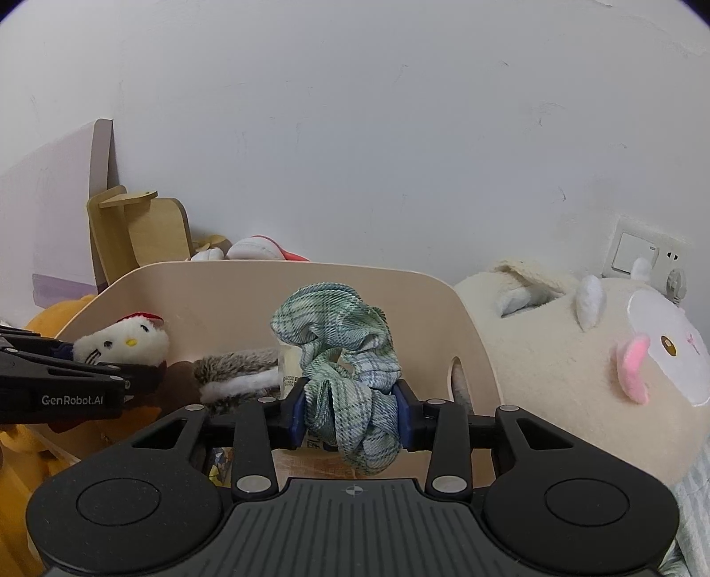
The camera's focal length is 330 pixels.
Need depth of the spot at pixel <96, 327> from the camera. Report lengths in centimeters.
Somewhere near 21.9 cm.
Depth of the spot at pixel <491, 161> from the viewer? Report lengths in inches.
Approximately 13.1 in.
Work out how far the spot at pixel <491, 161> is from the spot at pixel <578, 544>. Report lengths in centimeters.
About 38.6 cm.
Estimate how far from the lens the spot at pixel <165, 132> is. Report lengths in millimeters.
Its depth is about 394 mm.
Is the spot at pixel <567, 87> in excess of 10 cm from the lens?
yes
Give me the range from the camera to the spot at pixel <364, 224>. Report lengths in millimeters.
Around 413 mm.
